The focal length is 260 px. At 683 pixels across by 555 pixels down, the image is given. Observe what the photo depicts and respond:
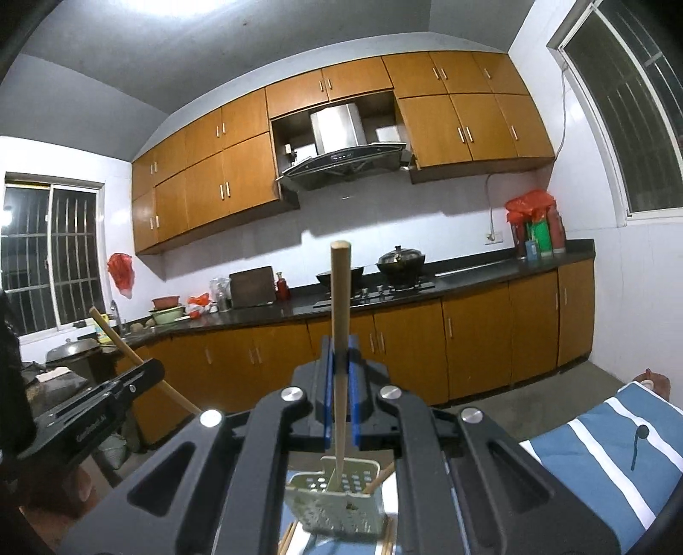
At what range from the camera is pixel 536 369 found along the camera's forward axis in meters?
1.261

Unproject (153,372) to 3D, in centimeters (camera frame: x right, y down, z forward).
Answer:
(-14.1, 7.1, 15.2)

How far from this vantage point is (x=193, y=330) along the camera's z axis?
1.626m

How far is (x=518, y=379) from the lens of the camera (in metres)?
1.293

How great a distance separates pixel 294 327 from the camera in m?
1.484

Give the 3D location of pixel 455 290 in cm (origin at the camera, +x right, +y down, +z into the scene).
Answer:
(62.4, 6.8, 131.6)

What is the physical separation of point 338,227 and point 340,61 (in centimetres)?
135.3

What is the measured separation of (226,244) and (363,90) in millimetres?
1681

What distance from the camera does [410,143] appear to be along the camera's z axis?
58.26 inches

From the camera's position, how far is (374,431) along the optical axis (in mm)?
64

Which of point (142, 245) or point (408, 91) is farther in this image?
point (142, 245)

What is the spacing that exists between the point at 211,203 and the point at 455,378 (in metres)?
2.033

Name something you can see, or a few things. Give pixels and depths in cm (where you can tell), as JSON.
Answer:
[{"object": "striped cloth", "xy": [615, 431]}, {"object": "utensil holder", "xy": [337, 500], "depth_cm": 22.7}]

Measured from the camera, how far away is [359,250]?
6.404 feet

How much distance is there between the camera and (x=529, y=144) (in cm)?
130.1

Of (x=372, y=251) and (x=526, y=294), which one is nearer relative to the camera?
(x=526, y=294)

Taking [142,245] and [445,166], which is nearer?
[445,166]

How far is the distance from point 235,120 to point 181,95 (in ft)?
2.492
